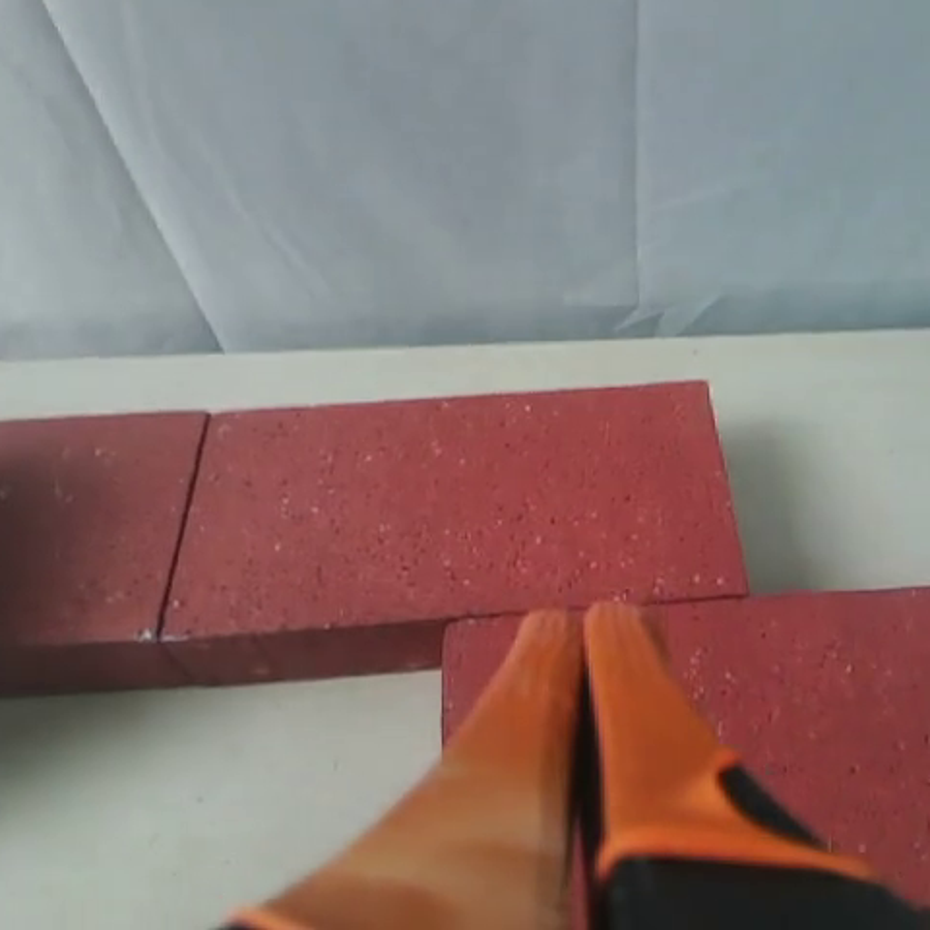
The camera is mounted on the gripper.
> Length of the brick at (351, 527)?
A: 23 cm
B: 11 cm
C: 50 cm
D: 5 cm
A
> what depth is the brick at (351, 527) at
A: 167 cm
B: 83 cm
C: 41 cm
C
